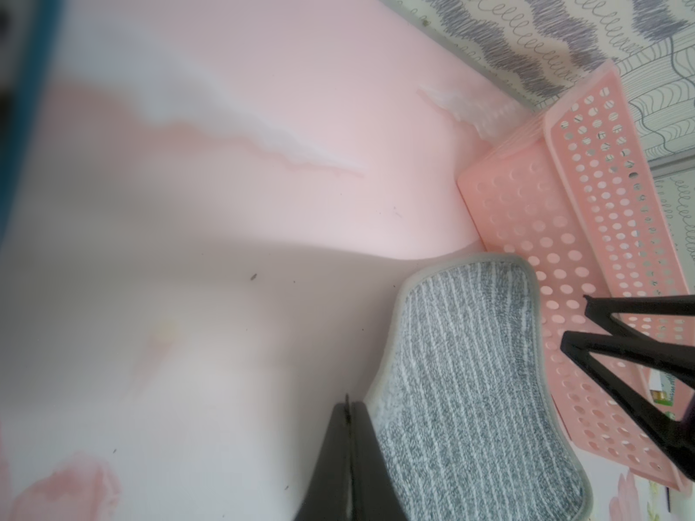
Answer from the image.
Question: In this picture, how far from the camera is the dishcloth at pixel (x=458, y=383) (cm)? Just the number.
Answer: 22.0

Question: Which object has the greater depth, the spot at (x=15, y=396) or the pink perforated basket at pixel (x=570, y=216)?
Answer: pink perforated basket at pixel (x=570, y=216)

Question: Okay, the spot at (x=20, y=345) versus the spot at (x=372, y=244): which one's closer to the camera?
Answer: spot at (x=20, y=345)

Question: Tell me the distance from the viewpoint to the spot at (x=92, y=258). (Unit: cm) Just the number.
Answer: 12.8

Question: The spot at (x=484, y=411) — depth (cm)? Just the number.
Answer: 22.9

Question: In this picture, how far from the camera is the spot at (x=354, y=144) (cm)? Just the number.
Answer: 21.4

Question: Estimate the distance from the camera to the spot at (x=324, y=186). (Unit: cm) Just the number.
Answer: 19.6

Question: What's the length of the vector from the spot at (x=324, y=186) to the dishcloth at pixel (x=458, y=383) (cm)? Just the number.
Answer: 16.7

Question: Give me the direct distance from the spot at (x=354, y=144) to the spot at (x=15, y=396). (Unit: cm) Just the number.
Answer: 20.8

